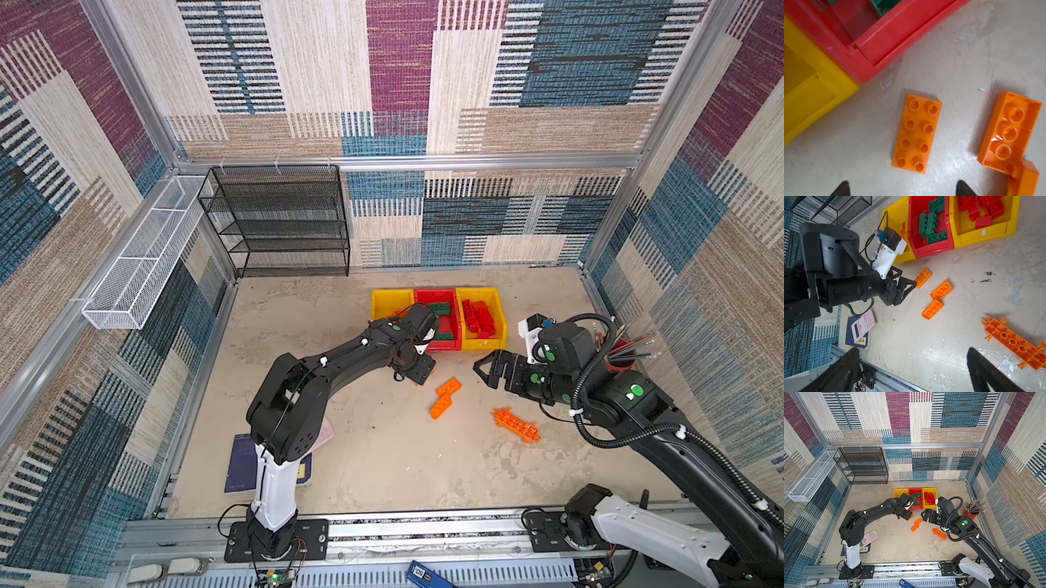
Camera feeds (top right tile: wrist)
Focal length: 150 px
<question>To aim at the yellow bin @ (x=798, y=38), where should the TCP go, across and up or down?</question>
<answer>1.9 inches to the left, then 3.1 inches up</answer>
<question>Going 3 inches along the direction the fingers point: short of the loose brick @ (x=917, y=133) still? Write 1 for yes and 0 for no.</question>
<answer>0</answer>
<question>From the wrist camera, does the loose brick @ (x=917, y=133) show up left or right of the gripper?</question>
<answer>right</answer>
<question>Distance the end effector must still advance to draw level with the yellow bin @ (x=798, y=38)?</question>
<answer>roughly 0.7 inches</answer>
